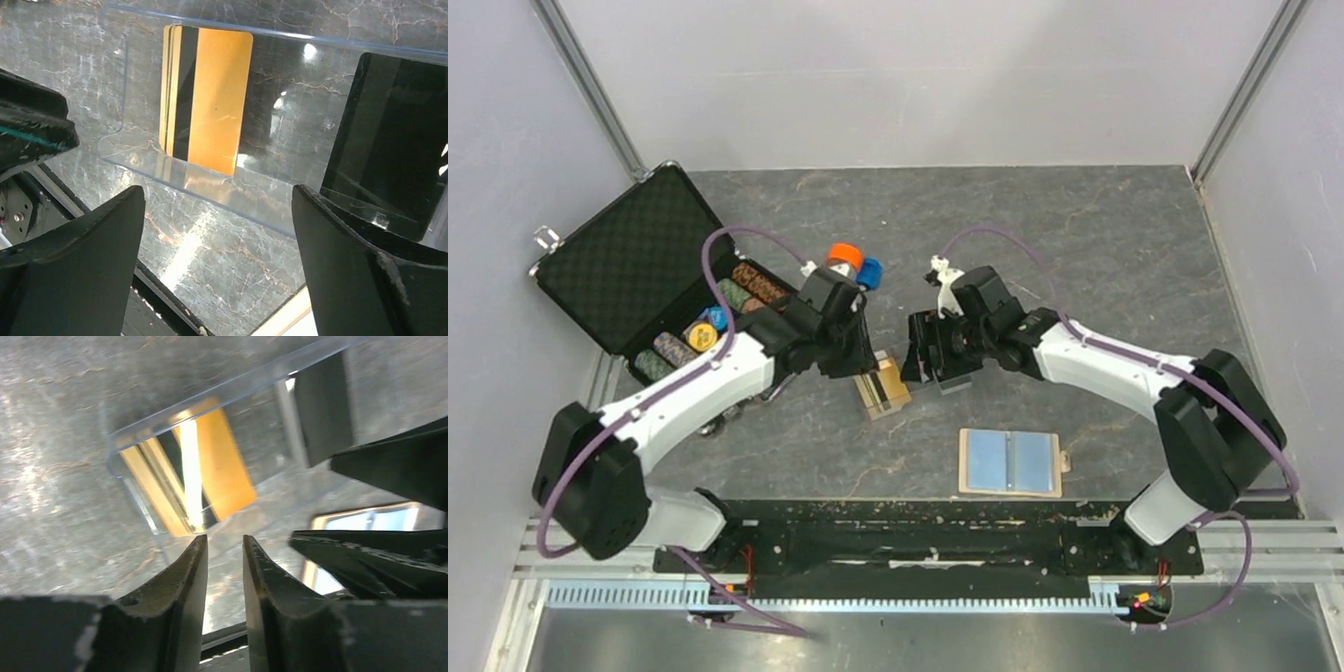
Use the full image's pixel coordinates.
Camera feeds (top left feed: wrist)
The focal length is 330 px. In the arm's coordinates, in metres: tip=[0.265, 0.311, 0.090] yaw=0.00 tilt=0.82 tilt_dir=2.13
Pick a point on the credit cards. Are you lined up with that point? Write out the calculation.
Credit cards: at (203, 102)
Where the gripper would land if it went straight down: (280, 155)
Gap right in the picture ≈ -0.041 m
Gap up in the picture ≈ 0.035 m
Picture right, in the arm's axes = (cos(yaw), sin(yaw)) = (cos(0.00), sin(0.00)) = (1.000, 0.000)
Picture up, in the arm's axes = (-sin(yaw), cos(yaw)) = (0.000, 1.000)
Move = gap right * picture right + gap up * picture up = -0.041 * (1.000, 0.000) + 0.035 * (0.000, 1.000) = (-0.041, 0.035) m
Goal = tip + move = (0.265, 0.311) + (-0.041, 0.035) = (0.224, 0.346) m
Length of the move = sqrt((-0.041)^2 + 0.035^2) = 0.054 m
Lined up (within 0.02 m)? 0.054 >= 0.02, so no
